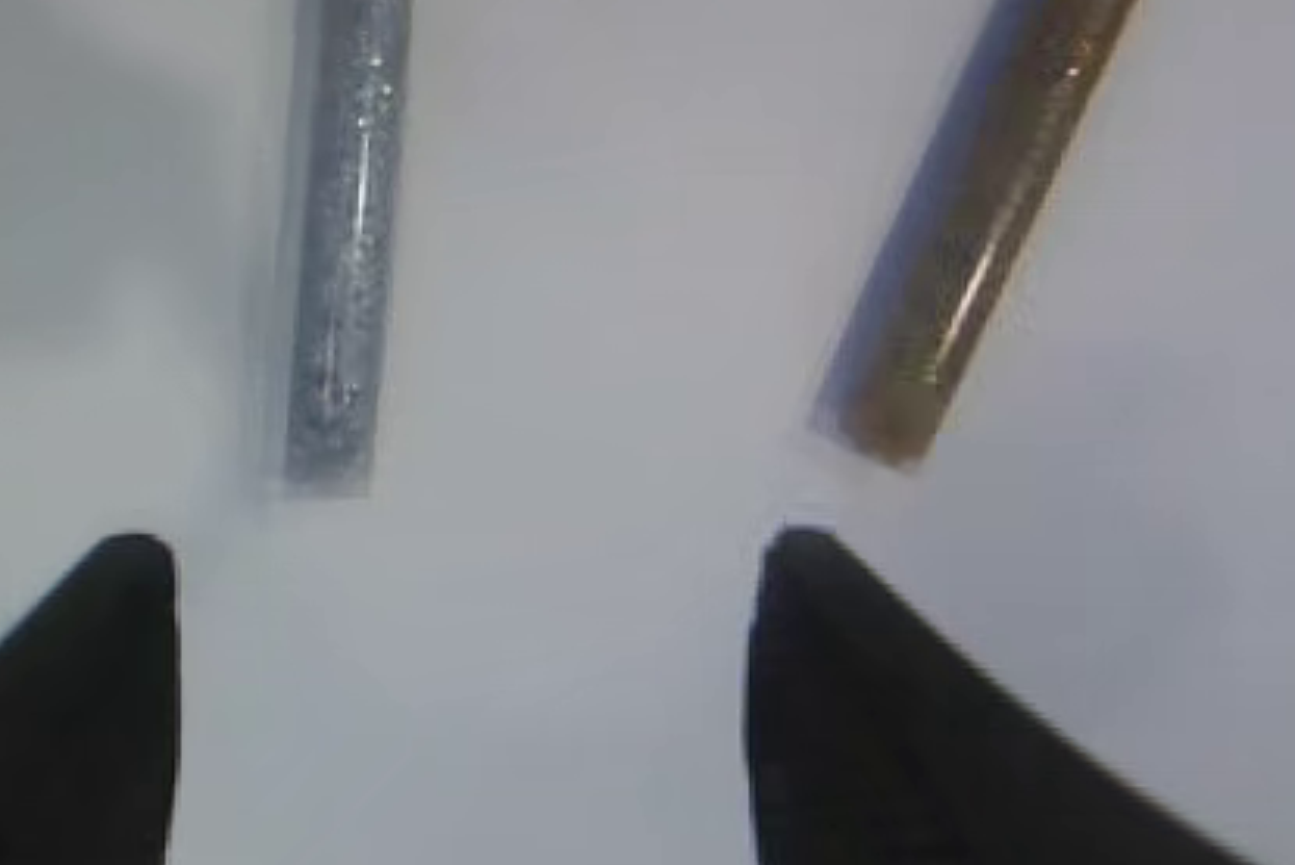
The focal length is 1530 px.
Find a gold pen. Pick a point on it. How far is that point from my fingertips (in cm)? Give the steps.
Where the fingertips would meet: at (468, 638), depth ≈ 12.0 cm
Gold pen: at (1040, 82), depth ≈ 24.1 cm
Forward = object depth − fingertip depth = 24.1 − 12.0 = 12.1 cm
Right of the fingertips ≈ 9.1 cm
Down from the fingertips ≈ -5.5 cm
Straight-line distance = √(forward² + right² + down²) = √(12.1² + 9.1² + (-5.5)²) = 16.1 cm
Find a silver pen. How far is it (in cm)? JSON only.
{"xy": [363, 67], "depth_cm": 23.3}
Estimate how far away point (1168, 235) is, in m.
0.255
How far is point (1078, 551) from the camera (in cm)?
26.2
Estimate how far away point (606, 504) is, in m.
0.254
